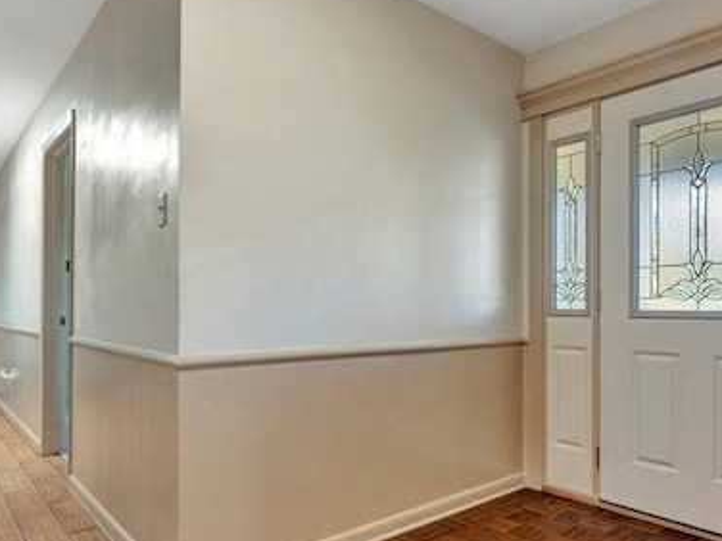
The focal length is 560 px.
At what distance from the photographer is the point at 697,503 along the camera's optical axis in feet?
7.63

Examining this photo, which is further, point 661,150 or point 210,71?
point 661,150

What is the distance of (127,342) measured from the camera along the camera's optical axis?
2.32 m

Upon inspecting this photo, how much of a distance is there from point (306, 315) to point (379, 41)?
1259 mm

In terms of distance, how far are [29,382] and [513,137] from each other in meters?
3.80

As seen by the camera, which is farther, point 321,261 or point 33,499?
point 33,499

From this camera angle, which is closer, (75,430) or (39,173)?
(75,430)

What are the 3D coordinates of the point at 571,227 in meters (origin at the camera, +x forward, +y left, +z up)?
(2.95, -1.13, 0.22)

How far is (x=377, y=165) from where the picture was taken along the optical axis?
2.46m

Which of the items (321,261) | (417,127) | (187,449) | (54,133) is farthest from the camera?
(54,133)

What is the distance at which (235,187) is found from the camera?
2.02 m

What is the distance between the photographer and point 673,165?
2533 millimetres

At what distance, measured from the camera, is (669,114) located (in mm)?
2537

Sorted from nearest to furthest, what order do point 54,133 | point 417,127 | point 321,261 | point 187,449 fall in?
point 187,449 < point 321,261 < point 417,127 < point 54,133

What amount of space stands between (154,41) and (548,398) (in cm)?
248

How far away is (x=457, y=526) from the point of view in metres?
2.47

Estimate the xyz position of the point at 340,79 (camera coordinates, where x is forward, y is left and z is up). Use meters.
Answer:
(2.35, 0.08, 0.77)

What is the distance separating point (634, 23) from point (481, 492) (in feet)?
7.95

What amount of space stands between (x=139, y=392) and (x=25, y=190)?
3.16 metres

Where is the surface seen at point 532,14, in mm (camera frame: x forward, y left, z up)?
(2789, -850, 1247)

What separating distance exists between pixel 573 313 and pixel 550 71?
132cm

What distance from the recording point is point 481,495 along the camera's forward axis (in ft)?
9.05

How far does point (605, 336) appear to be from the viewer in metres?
2.71
